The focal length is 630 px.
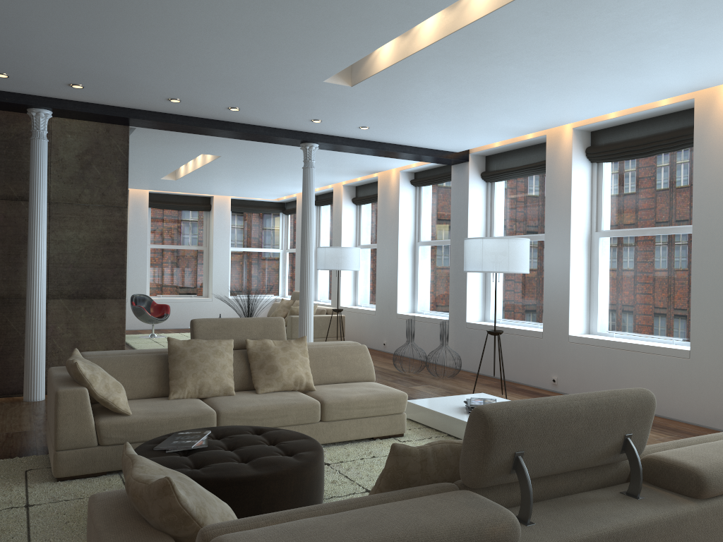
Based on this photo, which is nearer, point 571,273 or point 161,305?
point 571,273

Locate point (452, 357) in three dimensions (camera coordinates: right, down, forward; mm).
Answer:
(1201, 1145, 8289)

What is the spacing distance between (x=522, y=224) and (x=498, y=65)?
358 centimetres

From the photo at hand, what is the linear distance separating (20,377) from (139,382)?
2.65 m

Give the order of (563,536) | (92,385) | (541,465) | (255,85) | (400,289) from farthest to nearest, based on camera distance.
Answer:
(400,289) → (255,85) → (92,385) → (541,465) → (563,536)

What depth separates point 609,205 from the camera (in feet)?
23.1

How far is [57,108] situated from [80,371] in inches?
135

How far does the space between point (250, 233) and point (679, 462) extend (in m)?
13.4

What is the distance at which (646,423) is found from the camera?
221cm

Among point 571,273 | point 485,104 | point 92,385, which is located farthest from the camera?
point 571,273

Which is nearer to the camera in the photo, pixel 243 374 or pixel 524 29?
pixel 524 29

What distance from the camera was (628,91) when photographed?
558cm

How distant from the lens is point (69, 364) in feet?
13.2

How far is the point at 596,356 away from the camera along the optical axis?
669cm

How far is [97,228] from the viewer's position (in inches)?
266

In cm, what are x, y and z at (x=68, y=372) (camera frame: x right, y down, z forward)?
(-190, 66, 406)

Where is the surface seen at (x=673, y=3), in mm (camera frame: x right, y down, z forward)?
(1878, -1614, 3772)

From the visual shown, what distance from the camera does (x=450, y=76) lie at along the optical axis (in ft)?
17.2

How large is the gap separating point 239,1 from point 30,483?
321cm

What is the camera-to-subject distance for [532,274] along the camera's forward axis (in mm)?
8013

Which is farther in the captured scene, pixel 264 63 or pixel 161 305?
pixel 161 305

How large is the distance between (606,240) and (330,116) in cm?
336

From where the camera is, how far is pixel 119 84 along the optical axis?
223 inches
